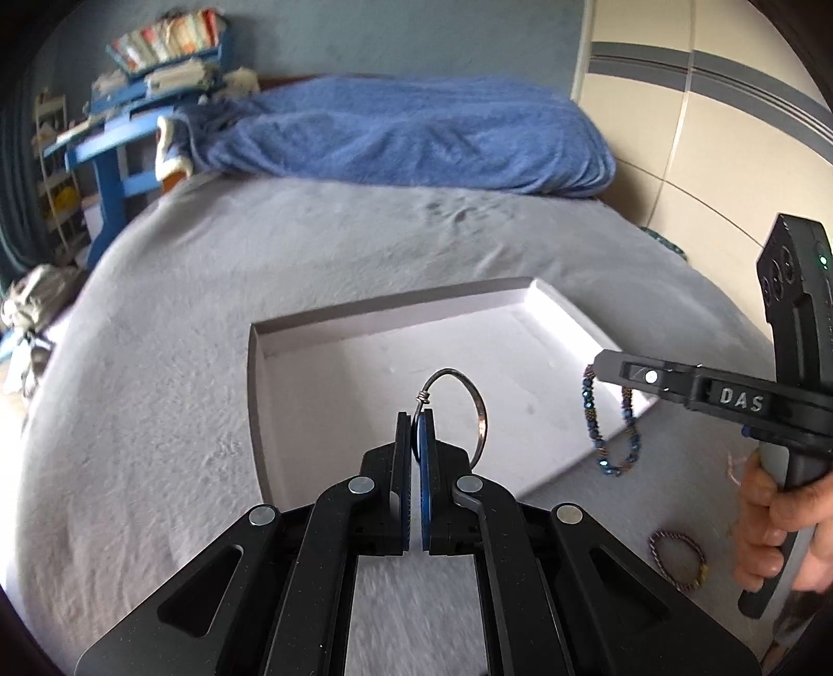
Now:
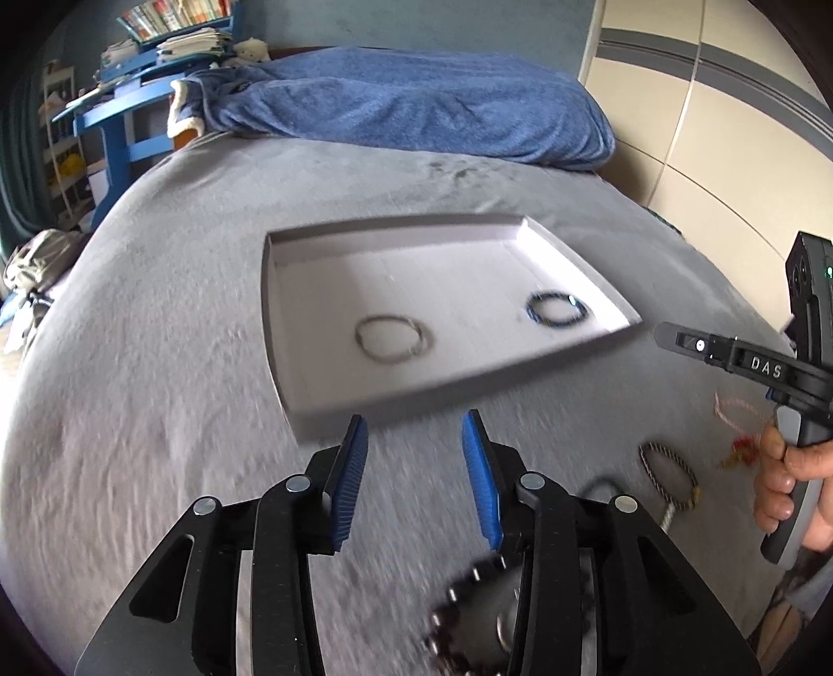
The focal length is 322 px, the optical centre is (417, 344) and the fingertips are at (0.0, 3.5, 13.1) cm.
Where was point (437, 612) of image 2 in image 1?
out of view
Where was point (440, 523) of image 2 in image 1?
[451, 644]
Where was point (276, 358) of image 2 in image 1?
[270, 482]
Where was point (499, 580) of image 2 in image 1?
out of view
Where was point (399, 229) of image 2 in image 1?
[397, 308]
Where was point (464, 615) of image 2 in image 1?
out of view
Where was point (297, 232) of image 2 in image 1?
[284, 321]
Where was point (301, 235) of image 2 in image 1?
[289, 324]
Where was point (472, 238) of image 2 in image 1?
[477, 308]
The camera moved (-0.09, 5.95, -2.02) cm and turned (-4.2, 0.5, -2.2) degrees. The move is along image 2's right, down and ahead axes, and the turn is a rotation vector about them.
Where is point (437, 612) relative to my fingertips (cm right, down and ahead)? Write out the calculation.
Same point in image 1: out of view, so can't triangulate
Depth by eye ~ 11.0 cm
Right of the camera ~ 0.9 cm
Down from the camera ~ 12.4 cm
Offset = (right, down, depth) - fingertips = (0.9, 12.4, 11.0) - (0.0, 3.5, 13.1) = (0.9, 8.9, -2.1) cm
Between the fingers? no
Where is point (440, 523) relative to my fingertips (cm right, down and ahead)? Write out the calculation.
Same point in image 1: (451, 644)
Lens distortion: too large to triangulate
Depth by eye ~ 14.5 cm
Right of the camera ~ 1.2 cm
Down from the camera ~ 9.2 cm
Offset = (right, down, depth) - fingertips = (1.2, 9.2, 14.5) - (0.0, 3.5, 13.1) = (1.2, 5.7, 1.4) cm
Between the fingers? no
